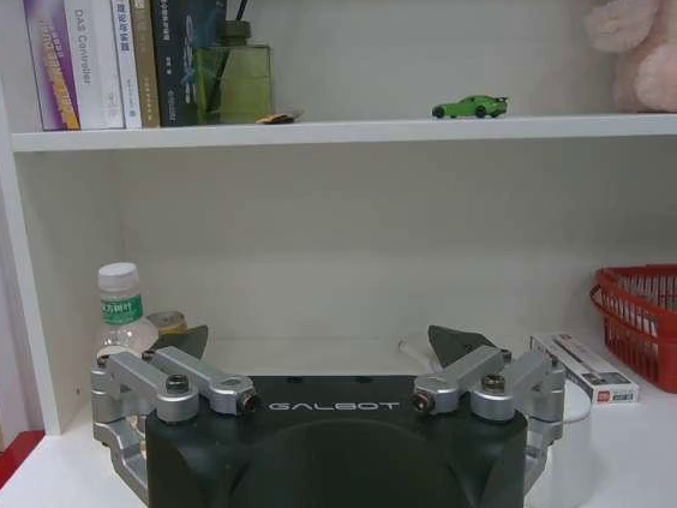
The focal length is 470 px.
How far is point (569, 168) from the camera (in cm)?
69.2
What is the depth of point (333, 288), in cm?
74.8
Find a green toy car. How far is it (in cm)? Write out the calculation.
Position in the image: (469, 108)
Edges: (435, 107), (507, 107)
Span in pixels = 507 - 435 = 72 px
Actual span ≈ 7.7 cm
Depth = focal length · actual span / span in pixels = 470 · 7.7 / 72 = 50.3 cm
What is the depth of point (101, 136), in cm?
46.3
